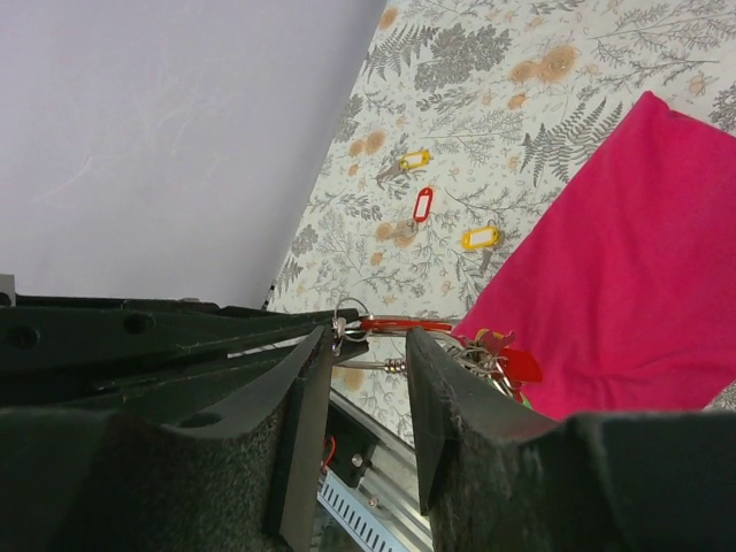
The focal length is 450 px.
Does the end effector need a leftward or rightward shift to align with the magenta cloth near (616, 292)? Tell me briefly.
Right, no doubt.

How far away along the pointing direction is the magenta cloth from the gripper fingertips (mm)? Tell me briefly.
Approximately 160 mm.

